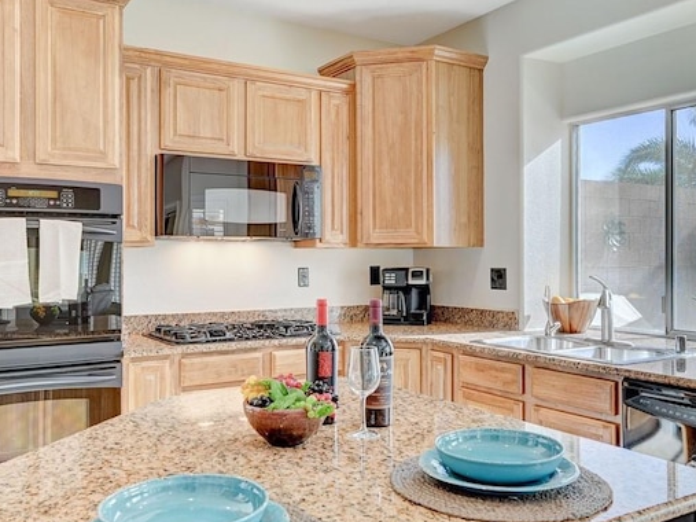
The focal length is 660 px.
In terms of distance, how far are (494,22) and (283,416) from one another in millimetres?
3172

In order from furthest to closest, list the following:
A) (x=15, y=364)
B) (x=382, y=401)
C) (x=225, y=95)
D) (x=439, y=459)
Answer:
(x=225, y=95) → (x=15, y=364) → (x=382, y=401) → (x=439, y=459)

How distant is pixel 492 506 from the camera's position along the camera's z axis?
3.59ft

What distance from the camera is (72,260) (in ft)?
9.01

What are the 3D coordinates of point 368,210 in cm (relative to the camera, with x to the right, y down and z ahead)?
(12, -29, 380)

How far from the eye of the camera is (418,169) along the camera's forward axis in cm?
374

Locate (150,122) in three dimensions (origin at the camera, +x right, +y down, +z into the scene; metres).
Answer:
(-0.98, -0.68, 3.26)

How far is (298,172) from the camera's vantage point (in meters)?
3.61

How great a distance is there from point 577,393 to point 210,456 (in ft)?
5.93

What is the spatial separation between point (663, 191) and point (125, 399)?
2772 millimetres

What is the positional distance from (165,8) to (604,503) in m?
3.41

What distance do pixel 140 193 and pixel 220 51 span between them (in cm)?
107

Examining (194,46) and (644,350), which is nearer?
(644,350)

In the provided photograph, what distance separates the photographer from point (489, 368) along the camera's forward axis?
10.3 feet

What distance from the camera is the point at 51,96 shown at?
2.78m

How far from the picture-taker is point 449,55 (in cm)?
376

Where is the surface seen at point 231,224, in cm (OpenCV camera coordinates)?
(-61, -19, 343)

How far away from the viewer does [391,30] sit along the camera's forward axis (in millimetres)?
4192

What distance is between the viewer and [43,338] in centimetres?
269

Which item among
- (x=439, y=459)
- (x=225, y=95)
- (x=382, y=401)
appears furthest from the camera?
(x=225, y=95)

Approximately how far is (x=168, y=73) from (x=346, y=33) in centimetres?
138

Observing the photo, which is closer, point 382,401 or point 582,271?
point 382,401

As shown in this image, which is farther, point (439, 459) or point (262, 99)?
point (262, 99)
